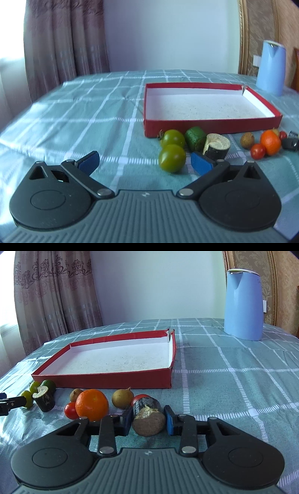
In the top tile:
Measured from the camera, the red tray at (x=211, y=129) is 21.3 cm away.
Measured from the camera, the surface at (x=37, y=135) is 23.6 cm away.
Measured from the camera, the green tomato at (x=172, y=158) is 15.3 cm away.
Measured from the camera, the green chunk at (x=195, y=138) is 18.3 cm away.
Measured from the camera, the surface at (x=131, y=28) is 108.2 cm away.
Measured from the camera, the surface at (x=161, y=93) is 37.5 cm away.
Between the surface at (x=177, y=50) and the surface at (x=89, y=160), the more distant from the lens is the surface at (x=177, y=50).
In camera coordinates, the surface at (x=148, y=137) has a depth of 22.6 cm.
